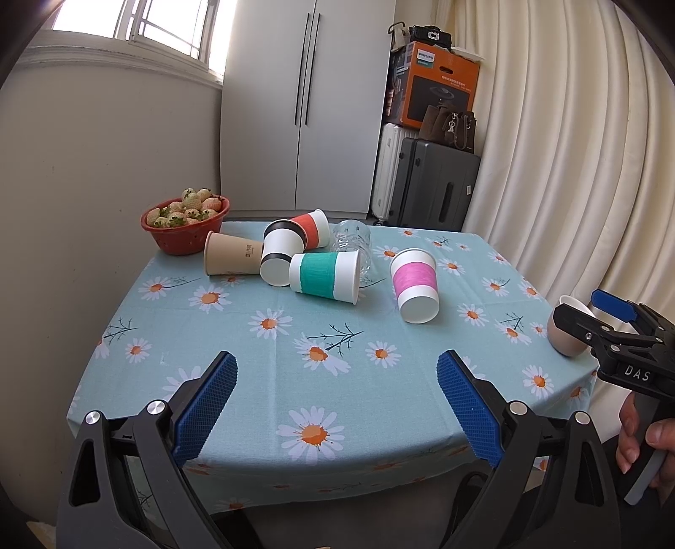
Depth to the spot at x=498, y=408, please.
6.9cm
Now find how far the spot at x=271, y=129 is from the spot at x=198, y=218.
124.6cm
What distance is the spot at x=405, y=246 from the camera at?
54.9cm
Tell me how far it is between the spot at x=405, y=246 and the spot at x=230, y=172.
139.5cm
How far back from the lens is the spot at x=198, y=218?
42.1cm
